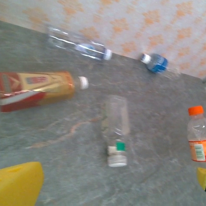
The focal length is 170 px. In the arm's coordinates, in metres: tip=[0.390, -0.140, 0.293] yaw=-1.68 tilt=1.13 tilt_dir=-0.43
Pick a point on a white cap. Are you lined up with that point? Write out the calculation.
White cap: pixel (117, 161)
Going straight down, the gripper lands at: (39, 197)
Gap right in the image ~ 0.130 m
Gap up in the image ~ 0.070 m
Image right, in the arm's axes = (cos(yaw), sin(yaw)) = (cos(-1.68), sin(-1.68)) = (-0.109, -0.994)
Image up, in the arm's axes = (-sin(yaw), cos(yaw)) = (0.994, -0.109)
Move = gap right * image right + gap up * image up = 0.130 * (-0.109, -0.994) + 0.070 * (0.994, -0.109) = (0.055, -0.137) m
Target = tip + move = (0.390, -0.140) + (0.055, -0.137) = (0.445, -0.277) m
Length of the move = sqrt(0.055**2 + (-0.137)**2) = 0.148 m
Lined up (within 0.02 m)? 0.148 >= 0.02, so no
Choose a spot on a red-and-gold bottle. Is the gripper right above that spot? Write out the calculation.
Red-and-gold bottle: pixel (35, 88)
Going straight down, the gripper lands at: (39, 197)
Gap right in the image ~ -0.061 m
Gap up in the image ~ 0.171 m
Image right, in the arm's axes = (cos(yaw), sin(yaw)) = (cos(-1.68), sin(-1.68)) = (-0.109, -0.994)
Image up, in the arm's axes = (-sin(yaw), cos(yaw)) = (0.994, -0.109)
Move = gap right * image right + gap up * image up = -0.061 * (-0.109, -0.994) + 0.171 * (0.994, -0.109) = (0.177, 0.042) m
Target = tip + move = (0.390, -0.140) + (0.177, 0.042) = (0.567, -0.098) m
Length of the move = sqrt(0.177**2 + 0.042**2) = 0.182 m
Lined up (within 0.02 m)? 0.182 >= 0.02, so no
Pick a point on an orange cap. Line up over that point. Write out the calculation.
Orange cap: pixel (195, 111)
Going straight down, the gripper lands at: (39, 197)
Gap right in the image ~ 0.237 m
Gap up in the image ~ 0.158 m
Image right, in the arm's axes = (cos(yaw), sin(yaw)) = (cos(-1.68), sin(-1.68)) = (-0.109, -0.994)
Image up, in the arm's axes = (-sin(yaw), cos(yaw)) = (0.994, -0.109)
Move = gap right * image right + gap up * image up = 0.237 * (-0.109, -0.994) + 0.158 * (0.994, -0.109) = (0.131, -0.253) m
Target = tip + move = (0.390, -0.140) + (0.131, -0.253) = (0.521, -0.393) m
Length of the move = sqrt(0.131**2 + (-0.253)**2) = 0.285 m
Lined up to begin with (within 0.02 m)? 0.285 >= 0.02, so no
